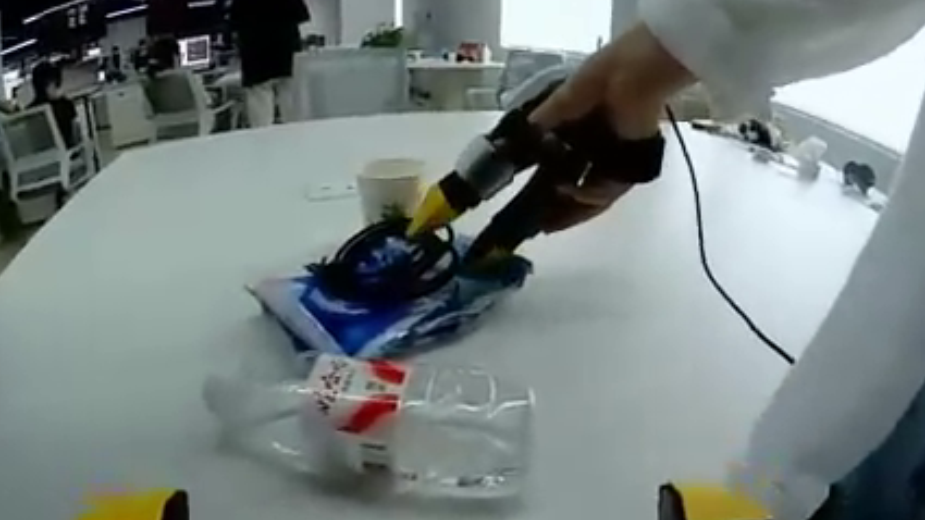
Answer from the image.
Taking image rows numbered from the bottom, is the row of the blue plastic packet seen at <325, 323> minus the row of the cup negative or positive?

negative

Rebuilding this photo as paper cutout layers, should the cup be placed behind the bottle seen at <425, 427>?

yes

First claim: the bottle seen at <425, 427> is closer to the camera than the cup. Second claim: the cup is closer to the camera than the bottle seen at <425, 427>. Which should be accepted, the first claim or the second claim?

the first claim

